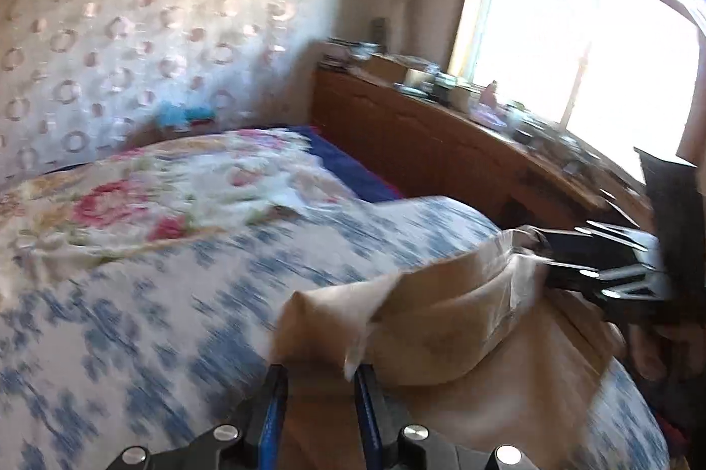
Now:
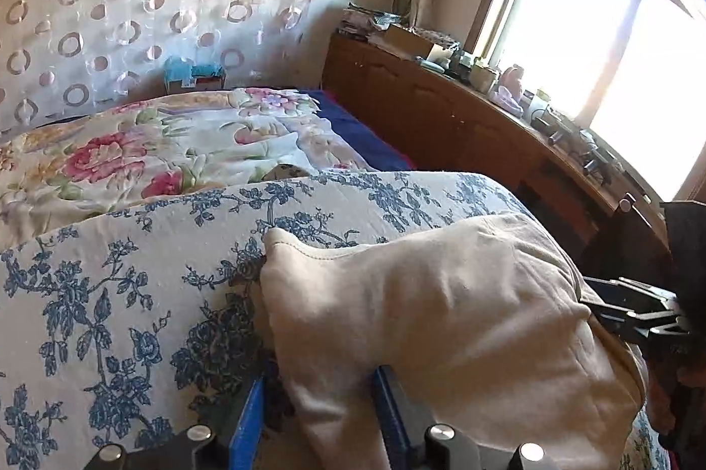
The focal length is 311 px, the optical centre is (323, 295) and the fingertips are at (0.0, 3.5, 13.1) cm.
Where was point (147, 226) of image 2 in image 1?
[164, 270]
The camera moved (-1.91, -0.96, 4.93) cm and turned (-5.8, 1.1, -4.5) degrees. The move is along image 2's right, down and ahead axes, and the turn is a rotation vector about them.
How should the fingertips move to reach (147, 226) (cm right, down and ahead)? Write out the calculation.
Match in image 1: (164, 270)
Lens distortion: too large to triangulate
Estimated depth ~ 16.2 cm
Right of the camera ~ -10.6 cm
Down from the camera ~ -4.2 cm
Offset = (right, down, depth) - fingertips = (-10.6, -4.2, 16.2) - (0.0, 3.5, 13.1) = (-10.6, -7.7, 3.1) cm
Between the fingers? no
